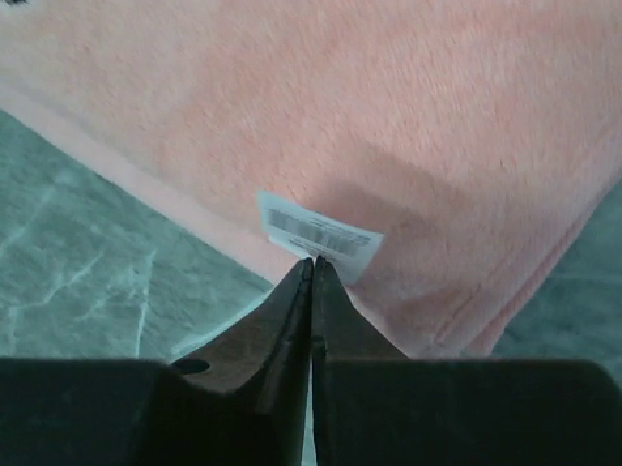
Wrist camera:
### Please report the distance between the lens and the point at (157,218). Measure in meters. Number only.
0.184

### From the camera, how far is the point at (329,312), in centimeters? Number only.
10.2

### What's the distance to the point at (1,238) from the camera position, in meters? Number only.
0.225

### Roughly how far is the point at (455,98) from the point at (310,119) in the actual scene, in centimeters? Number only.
3.8

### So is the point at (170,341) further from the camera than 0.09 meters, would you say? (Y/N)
Y

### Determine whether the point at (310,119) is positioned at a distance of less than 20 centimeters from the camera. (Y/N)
Y

